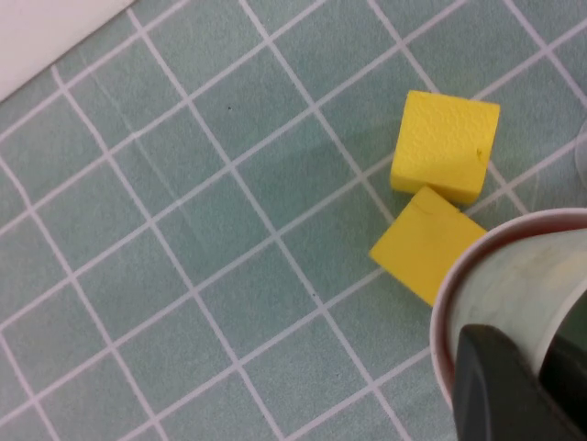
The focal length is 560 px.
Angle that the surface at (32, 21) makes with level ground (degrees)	65
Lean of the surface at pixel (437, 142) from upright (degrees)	88
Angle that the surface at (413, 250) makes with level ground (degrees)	7
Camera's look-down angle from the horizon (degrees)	77
